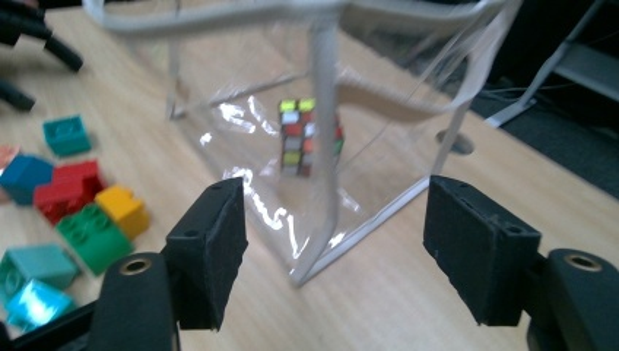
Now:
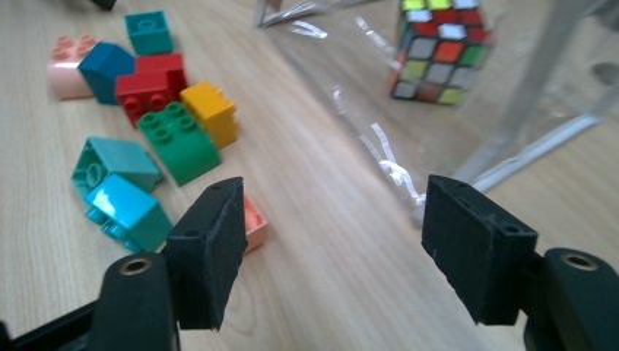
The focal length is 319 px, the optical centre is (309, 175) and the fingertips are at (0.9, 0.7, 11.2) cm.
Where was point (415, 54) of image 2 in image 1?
[289, 147]
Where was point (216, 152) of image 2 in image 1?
[129, 243]
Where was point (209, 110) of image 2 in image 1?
[120, 211]
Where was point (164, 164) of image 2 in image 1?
[81, 259]
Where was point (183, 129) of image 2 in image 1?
[97, 228]
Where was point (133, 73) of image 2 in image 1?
[51, 182]
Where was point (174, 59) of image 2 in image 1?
[89, 165]
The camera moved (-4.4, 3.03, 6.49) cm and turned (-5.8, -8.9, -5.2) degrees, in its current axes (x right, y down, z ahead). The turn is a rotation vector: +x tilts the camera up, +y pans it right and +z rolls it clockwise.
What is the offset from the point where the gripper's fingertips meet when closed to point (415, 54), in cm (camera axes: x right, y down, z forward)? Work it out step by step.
Match in image 1: (289, 147)
Lens distortion: small
Corrected for the turn = (289, 147) rotated by (5.8, 8.9, 5.2) degrees = (343, 114)
Shift in x = 343 - 415 = -72 px
Pixels from centre = 343 - 309 = 34 px
Depth = (focal length * move right - pixels from centre * move ahead) / shift = (319 * (-4.4) - 34 * 6.49) / (-72) = (-1403.6 - 220.66) / (-72) = -1624.26 / (-72) = 22.6 cm
Right of the camera = (x - centre x) * depth / focal length = (415 - 309) * 22.6 / 319 = 7.5 cm
Down from the camera = (y - centre y) * depth / focal length = (54 - 175) * 22.6 / 319 = -8.6 cm
Offset = (right, down, depth) - fingertips = (7.5, -8.6, 22.6) - (0.9, 0.7, 11.2) = (6.6, -9.3, 11.4) cm
Between the fingers? no
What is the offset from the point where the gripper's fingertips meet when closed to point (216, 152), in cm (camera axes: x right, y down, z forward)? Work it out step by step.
Match in image 1: (129, 243)
Lens distortion: small
Corrected for the turn = (129, 243) rotated by (5.8, 8.9, 5.2) degrees = (188, 193)
Shift in y = 193 - 152 = 41 px
Pixels from centre = 193 - 175 = 18 px
Depth = (focal length * move down - pixels from centre * move ahead) / shift = (319 * 3.03 - 18 * 6.49) / 41 = (966.57 - 116.82) / 41 = 849.75 / 41 = 20.7 cm
Right of the camera = (x - centre x) * depth / focal length = (216 - 309) * 20.7 / 319 = -6.0 cm
Down from the camera = (y - centre y) * depth / focal length = (152 - 175) * 20.7 / 319 = -1.5 cm
Offset = (right, down, depth) - fingertips = (-6.0, -1.5, 20.7) - (0.9, 0.7, 11.2) = (-6.9, -2.2, 9.5) cm
Between the fingers? no
